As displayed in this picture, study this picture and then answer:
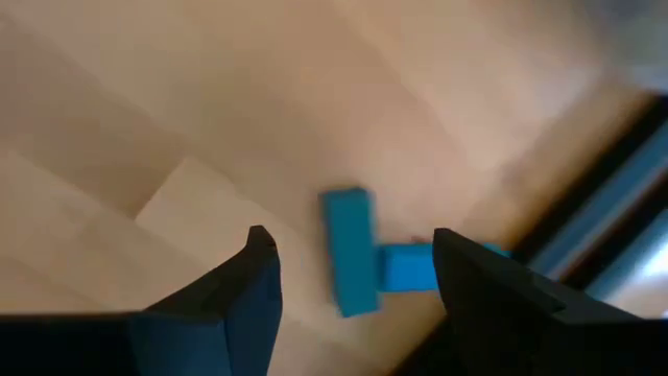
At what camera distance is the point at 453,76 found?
0.179m

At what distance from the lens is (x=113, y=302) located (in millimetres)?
181

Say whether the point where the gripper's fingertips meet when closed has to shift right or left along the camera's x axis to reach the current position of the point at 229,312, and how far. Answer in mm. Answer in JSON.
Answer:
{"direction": "left", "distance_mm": 29}

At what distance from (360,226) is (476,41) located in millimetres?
114

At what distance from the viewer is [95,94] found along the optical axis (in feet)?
0.499

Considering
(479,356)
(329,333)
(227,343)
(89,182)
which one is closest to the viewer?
(227,343)

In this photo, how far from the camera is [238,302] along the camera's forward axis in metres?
0.064

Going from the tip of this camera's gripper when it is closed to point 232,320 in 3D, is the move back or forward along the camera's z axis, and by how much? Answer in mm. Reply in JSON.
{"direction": "back", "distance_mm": 47}

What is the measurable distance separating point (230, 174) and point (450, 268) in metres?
0.118

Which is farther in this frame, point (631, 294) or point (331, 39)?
point (631, 294)

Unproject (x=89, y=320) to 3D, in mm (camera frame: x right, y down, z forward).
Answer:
(-26, 14, 36)

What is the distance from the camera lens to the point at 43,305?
0.175 metres

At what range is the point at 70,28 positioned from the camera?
143 mm

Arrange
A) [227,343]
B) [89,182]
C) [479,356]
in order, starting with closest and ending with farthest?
[227,343] → [479,356] → [89,182]

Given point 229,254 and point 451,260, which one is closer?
point 451,260

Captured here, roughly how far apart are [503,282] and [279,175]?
5.02 inches

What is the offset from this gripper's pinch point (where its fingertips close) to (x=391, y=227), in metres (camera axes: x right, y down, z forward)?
(0.023, 0.004, 0.089)

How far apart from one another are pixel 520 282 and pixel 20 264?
0.217 meters

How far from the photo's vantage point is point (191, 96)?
159 mm

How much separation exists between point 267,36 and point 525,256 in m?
0.198

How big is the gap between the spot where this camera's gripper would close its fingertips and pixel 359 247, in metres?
0.076

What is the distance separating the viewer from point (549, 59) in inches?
7.30

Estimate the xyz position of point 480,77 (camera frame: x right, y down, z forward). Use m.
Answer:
(0.079, -0.060, 0.182)

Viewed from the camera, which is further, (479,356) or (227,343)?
(479,356)

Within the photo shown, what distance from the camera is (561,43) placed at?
18.4 cm

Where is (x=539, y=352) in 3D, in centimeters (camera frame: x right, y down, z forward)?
(3.7, 2.9, 6.1)
